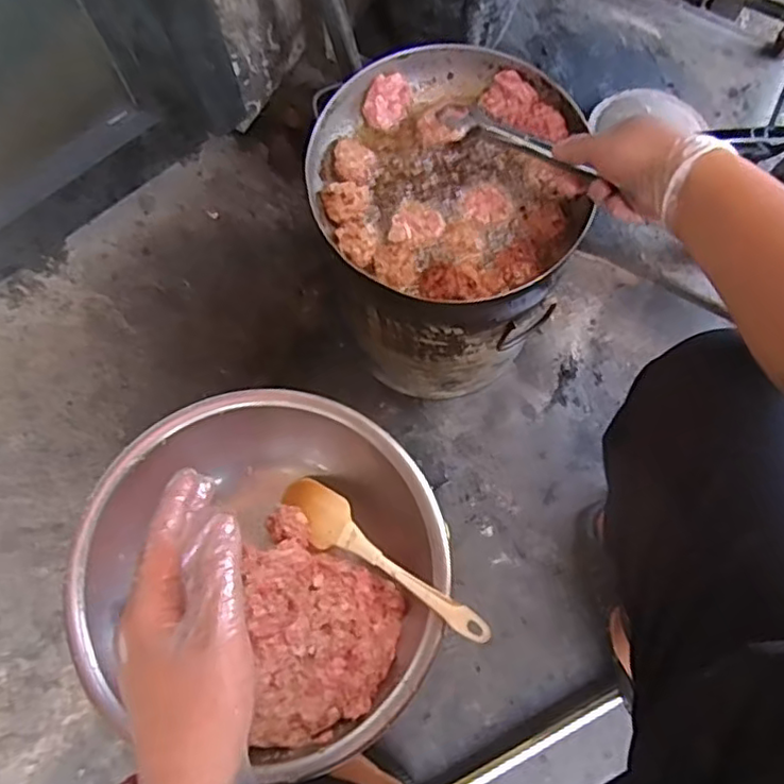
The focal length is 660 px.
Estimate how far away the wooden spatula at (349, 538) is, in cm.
56.3
